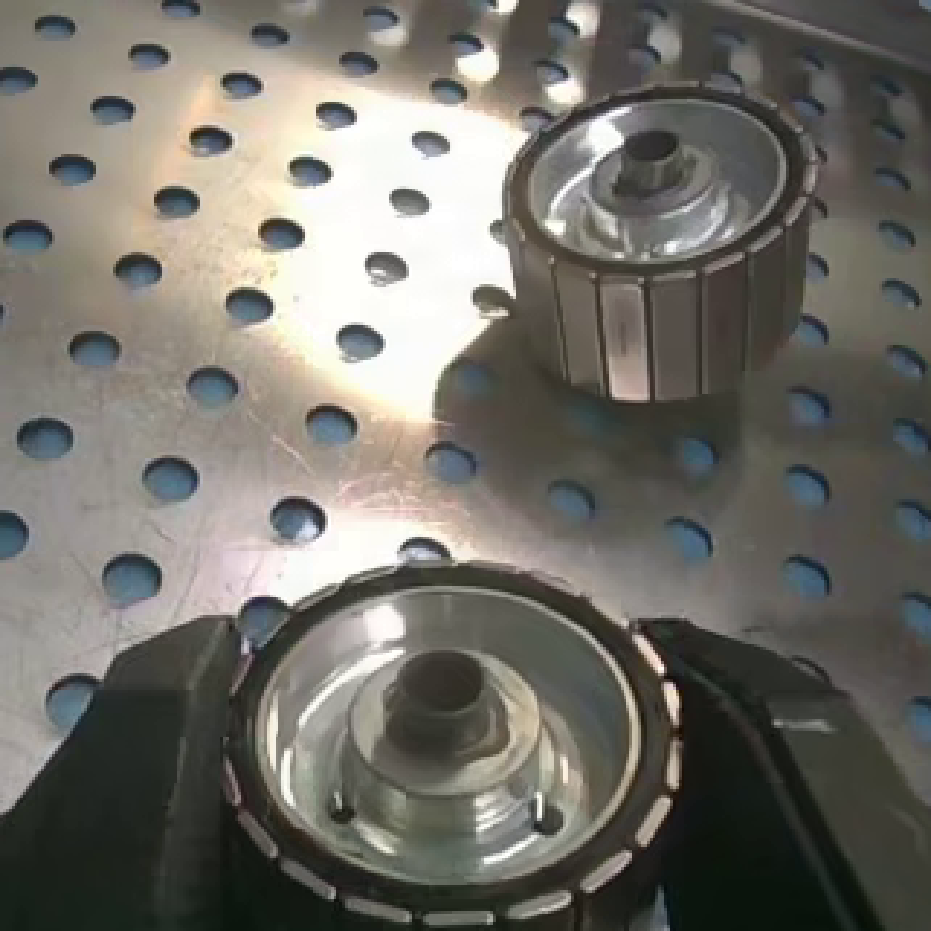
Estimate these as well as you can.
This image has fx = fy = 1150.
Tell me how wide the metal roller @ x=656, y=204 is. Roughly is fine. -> Probably around 3 cm.
